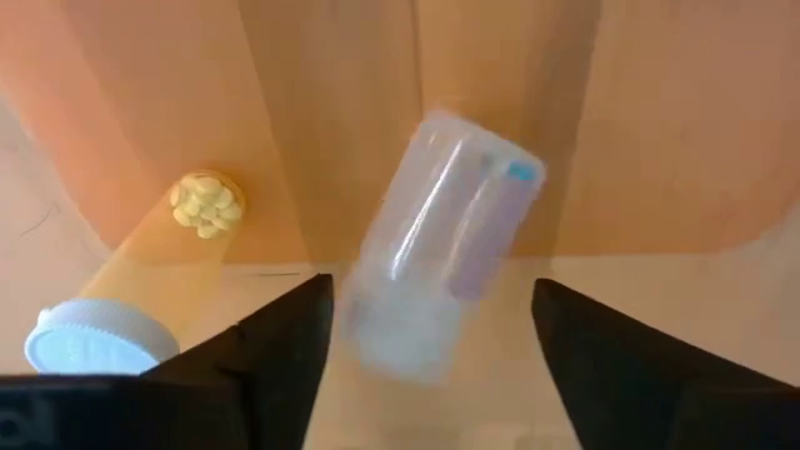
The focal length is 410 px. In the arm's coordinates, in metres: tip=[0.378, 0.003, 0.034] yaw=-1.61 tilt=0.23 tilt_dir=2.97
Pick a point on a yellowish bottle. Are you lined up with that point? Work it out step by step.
Yellowish bottle: pixel (139, 300)
Going straight down, the gripper lands at: (435, 219)
Offset right in the picture ≈ -0.069 m
Offset up in the picture ≈ 0.012 m, after correcting for the viewing angle (in raw pixels, the point is below the landing spot)
Picture right, in the arm's axes = (cos(yaw), sin(yaw)) = (cos(-1.61), sin(-1.61)) = (-0.039, -0.999)
Picture up, in the arm's axes = (-sin(yaw), cos(yaw)) = (0.999, -0.039)
Move = offset right * picture right + offset up * picture up = -0.069 * (-0.039, -0.999) + 0.012 * (0.999, -0.039) = (0.015, 0.068) m
New position = tip + move = (0.378, 0.003) + (0.015, 0.068) = (0.393, 0.071) m
Distance to move = sqrt(0.015^2 + 0.068^2) = 0.070 m
Lined up (within 0.02 m)? 0.070 >= 0.02, so no
